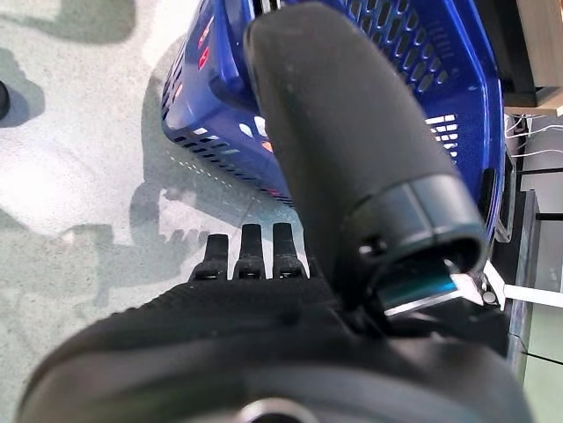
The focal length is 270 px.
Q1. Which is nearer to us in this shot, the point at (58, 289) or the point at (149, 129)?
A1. the point at (58, 289)

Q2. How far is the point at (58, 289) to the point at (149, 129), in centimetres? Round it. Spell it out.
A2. twenty-six centimetres

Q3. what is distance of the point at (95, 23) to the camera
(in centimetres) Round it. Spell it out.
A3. thirty-seven centimetres

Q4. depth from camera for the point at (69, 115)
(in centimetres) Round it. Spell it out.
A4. thirty-six centimetres

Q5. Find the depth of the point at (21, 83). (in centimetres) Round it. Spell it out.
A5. thirty-three centimetres

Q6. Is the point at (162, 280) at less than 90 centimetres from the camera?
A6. yes

